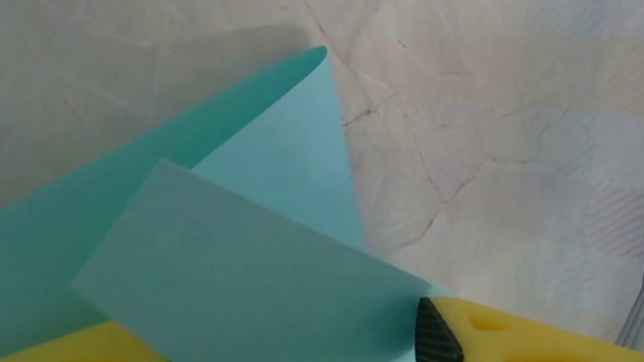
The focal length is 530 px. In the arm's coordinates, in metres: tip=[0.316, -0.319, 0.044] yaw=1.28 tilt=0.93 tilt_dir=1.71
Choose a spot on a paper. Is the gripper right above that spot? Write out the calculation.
Paper: at (281, 317)
Where the gripper would land: (314, 324)
Gap right in the image ~ -0.014 m
Gap up in the image ~ 0.008 m
Image right, in the arm's axes = (cos(yaw), sin(yaw)) = (cos(1.28), sin(1.28)) = (0.287, 0.958)
Image up, in the arm's axes = (-sin(yaw), cos(yaw)) = (-0.958, 0.287)
Move = gap right * image right + gap up * image up = -0.014 * (0.287, 0.958) + 0.008 * (-0.958, 0.287) = (-0.012, -0.011) m
New position = tip + move = (0.316, -0.319) + (-0.012, -0.011) = (0.304, -0.330) m
Distance to move = sqrt((-0.012)**2 + (-0.011)**2) = 0.016 m
Lined up (within 0.02 m)? 0.016 < 0.02, so yes
